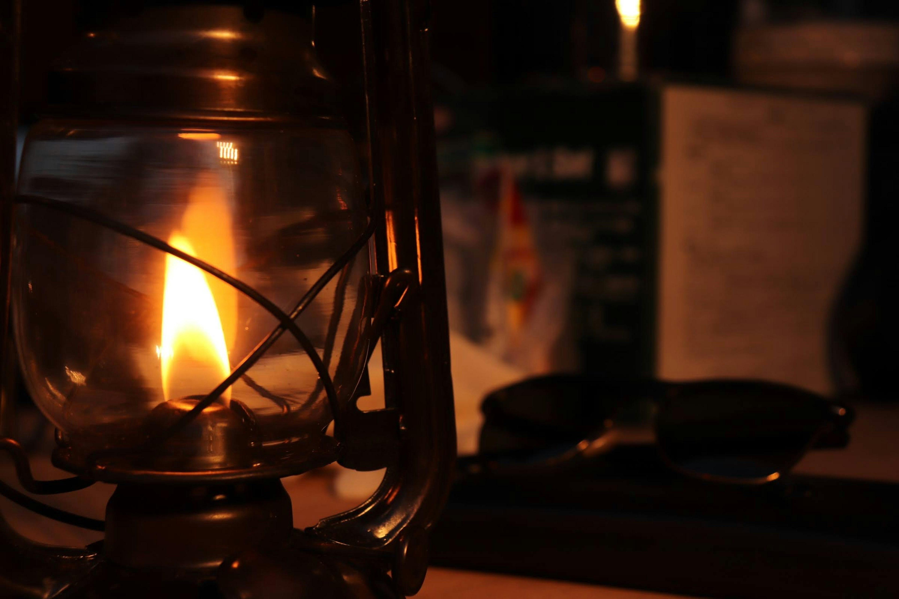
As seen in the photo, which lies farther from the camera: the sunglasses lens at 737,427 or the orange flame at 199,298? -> the sunglasses lens
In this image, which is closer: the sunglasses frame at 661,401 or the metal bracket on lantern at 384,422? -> the metal bracket on lantern
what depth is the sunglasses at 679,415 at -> 52.5 cm
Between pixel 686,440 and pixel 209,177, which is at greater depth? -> pixel 686,440
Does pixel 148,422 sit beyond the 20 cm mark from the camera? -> yes
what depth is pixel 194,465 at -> 33.8 cm
